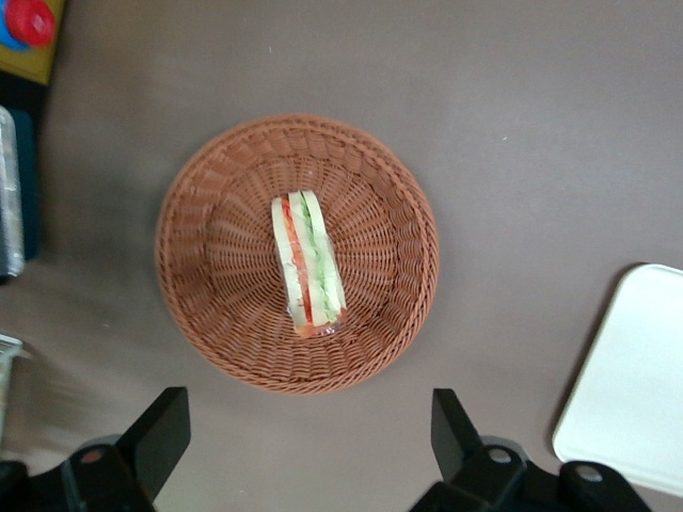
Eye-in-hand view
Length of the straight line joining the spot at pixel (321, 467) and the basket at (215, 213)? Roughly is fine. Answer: around 35 centimetres
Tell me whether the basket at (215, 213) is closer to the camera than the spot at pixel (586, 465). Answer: no
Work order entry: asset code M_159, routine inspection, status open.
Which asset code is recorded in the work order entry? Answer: M_159
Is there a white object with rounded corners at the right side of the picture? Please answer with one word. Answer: Yes
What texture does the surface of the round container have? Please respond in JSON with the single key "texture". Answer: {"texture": "woven"}
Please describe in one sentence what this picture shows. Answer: A wrapped sandwich lies in a round brown wicker basket on a grey surface, with black gripper fingers at the bottom edge and several partly visible objects at the sides.
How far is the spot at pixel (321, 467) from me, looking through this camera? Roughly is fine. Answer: around 54 centimetres
